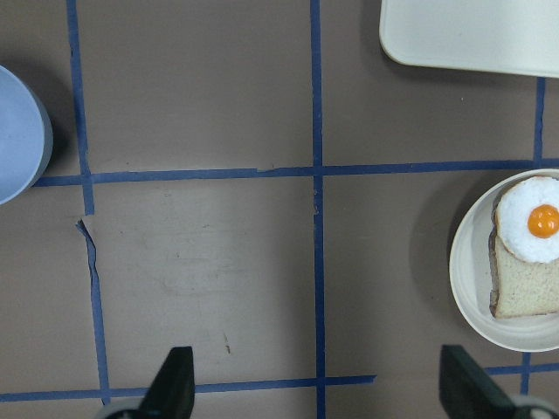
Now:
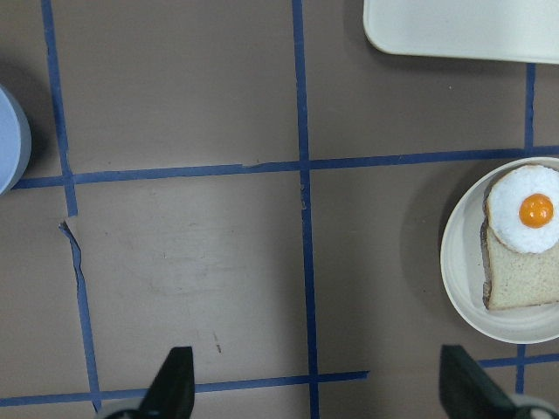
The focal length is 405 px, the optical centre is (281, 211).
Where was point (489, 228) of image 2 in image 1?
[497, 237]
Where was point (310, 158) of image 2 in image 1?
[323, 164]
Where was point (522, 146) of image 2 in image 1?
[531, 157]
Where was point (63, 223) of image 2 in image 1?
[80, 221]
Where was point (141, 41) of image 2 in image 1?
[162, 46]
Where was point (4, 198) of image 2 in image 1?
[25, 195]
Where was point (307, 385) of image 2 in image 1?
[314, 388]
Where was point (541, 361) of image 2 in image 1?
[546, 370]
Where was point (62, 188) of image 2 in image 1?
[80, 187]
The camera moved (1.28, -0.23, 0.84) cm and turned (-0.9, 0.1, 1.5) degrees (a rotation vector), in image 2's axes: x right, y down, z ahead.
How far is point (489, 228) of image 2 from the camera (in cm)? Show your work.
In image 1: (497, 237)
Lens distortion: small
With the camera's turn undone = (497, 237) rotated by (0.9, -0.1, -1.5) degrees = (496, 225)
Parallax in x = 496 - 489 = 7 px, too small to triangulate
Depth ≈ 41.9 cm
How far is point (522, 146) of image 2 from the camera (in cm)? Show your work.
In image 1: (531, 157)
Lens distortion: small
With the camera's turn undone = (531, 157) rotated by (0.9, -0.1, -1.5) degrees = (529, 144)
Parallax in x = 529 - 522 = 7 px, too small to triangulate
Depth ≈ 43.0 cm
